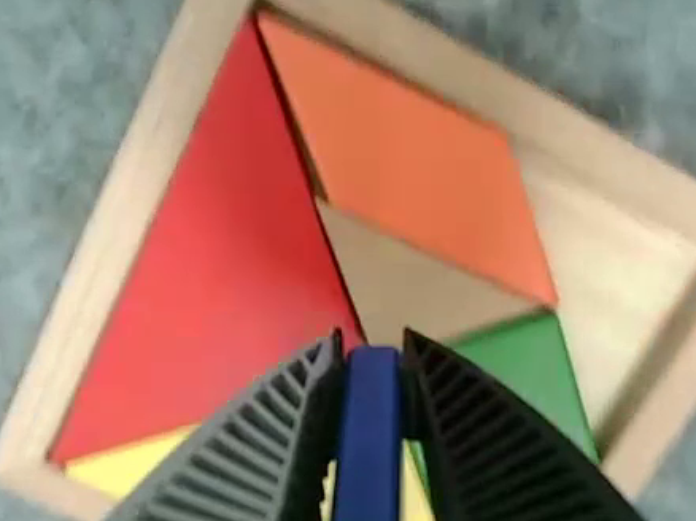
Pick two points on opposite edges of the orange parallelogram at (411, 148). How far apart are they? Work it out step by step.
Actual size ≈ 2.4 cm
Edges: (373, 224), (437, 98)
Size in pixels = √((437 - 373)² + (224 - 98)²) = 141 px
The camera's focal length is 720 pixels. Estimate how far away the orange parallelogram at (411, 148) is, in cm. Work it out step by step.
Distance = focal length · actual size / size in pixels = 720 · 2.4 / 141 = 12.3 cm
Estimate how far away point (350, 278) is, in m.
0.131
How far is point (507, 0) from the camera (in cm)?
12.0
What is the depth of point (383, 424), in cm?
10.5
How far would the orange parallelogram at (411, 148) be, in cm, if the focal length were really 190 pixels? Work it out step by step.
Distance = focal length · actual size / size in pixels = 190 · 2.4 / 141 = 3.2 cm
